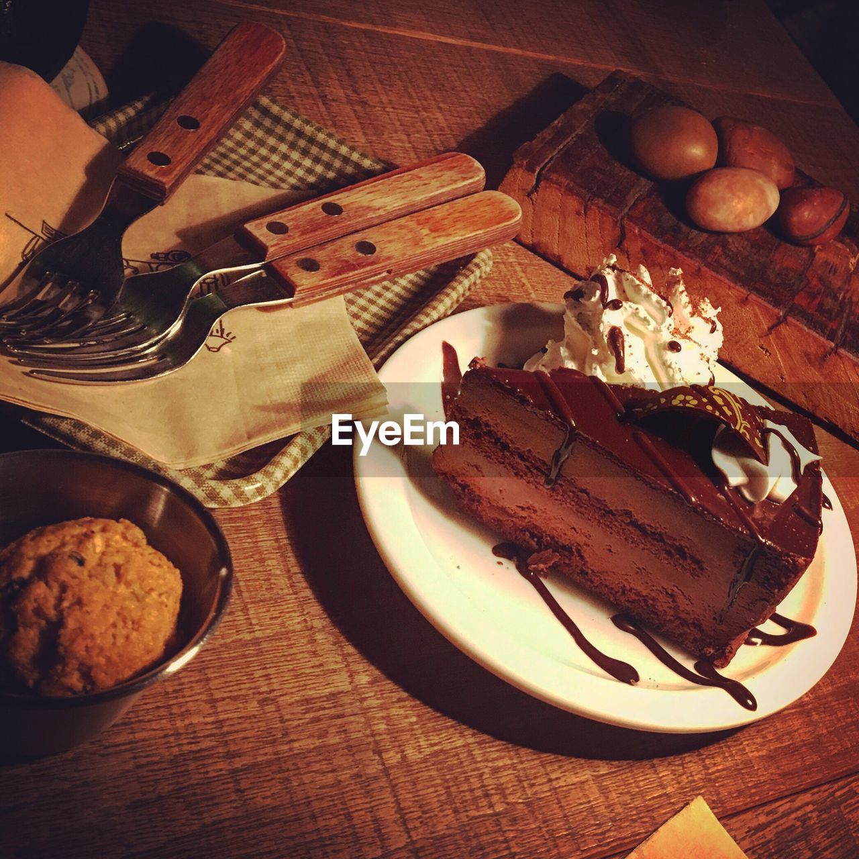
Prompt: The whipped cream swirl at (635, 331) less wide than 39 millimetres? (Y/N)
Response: N

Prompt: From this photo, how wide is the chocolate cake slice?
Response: I'd say 75 millimetres.

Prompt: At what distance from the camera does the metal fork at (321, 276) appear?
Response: Its depth is about 423 millimetres.

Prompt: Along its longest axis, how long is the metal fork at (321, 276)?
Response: I make the metal fork at (321, 276) about 171 millimetres.

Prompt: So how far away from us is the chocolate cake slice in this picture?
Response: 430 millimetres, roughly.

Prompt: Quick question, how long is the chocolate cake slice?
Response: I make the chocolate cake slice about 132 millimetres.

